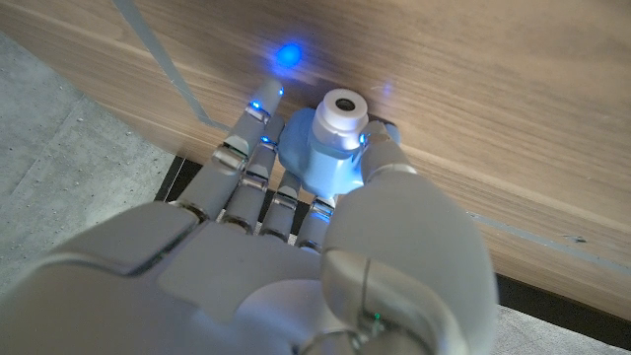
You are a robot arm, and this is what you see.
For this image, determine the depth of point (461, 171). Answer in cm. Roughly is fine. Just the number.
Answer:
18
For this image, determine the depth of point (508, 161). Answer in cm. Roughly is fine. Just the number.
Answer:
15
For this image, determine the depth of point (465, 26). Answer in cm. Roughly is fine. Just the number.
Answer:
9
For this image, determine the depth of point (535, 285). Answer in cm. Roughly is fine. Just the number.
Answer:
44
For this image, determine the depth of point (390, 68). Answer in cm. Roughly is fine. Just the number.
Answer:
12
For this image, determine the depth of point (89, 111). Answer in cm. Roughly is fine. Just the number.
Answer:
36
